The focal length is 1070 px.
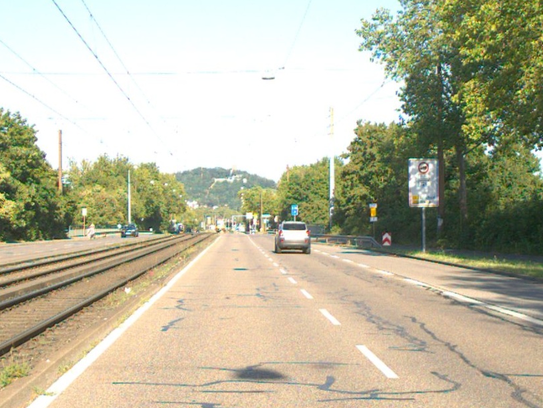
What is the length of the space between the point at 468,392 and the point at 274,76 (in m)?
37.9

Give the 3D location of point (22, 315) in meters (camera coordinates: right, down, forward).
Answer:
(-4.64, 1.98, 19.91)

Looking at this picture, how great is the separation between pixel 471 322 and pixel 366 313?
2330mm

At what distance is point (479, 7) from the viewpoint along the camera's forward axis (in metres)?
40.4

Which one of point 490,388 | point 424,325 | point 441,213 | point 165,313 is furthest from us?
point 441,213

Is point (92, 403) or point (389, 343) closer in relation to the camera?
point (92, 403)

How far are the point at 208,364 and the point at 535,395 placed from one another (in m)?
3.73

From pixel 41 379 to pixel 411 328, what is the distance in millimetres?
7953

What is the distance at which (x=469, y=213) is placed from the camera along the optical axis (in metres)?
63.3

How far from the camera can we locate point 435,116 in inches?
2464

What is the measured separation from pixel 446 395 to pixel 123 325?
7554 mm

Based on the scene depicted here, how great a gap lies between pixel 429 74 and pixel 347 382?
185 feet

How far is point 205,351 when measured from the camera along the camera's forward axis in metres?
13.2

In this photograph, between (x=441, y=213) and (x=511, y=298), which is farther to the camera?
(x=441, y=213)

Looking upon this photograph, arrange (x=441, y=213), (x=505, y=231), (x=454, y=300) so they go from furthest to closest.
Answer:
(x=441, y=213), (x=505, y=231), (x=454, y=300)

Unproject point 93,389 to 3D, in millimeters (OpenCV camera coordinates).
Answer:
(-1708, 1684, 10237)

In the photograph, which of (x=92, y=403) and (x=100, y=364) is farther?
(x=100, y=364)

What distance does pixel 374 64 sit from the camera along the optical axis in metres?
65.8

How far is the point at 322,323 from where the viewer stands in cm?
1725

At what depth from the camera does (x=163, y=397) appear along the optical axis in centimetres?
955

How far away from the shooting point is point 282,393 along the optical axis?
9979 millimetres

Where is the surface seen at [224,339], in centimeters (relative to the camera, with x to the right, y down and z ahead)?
(-64, 176, 1462)

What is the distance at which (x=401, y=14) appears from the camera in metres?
64.3
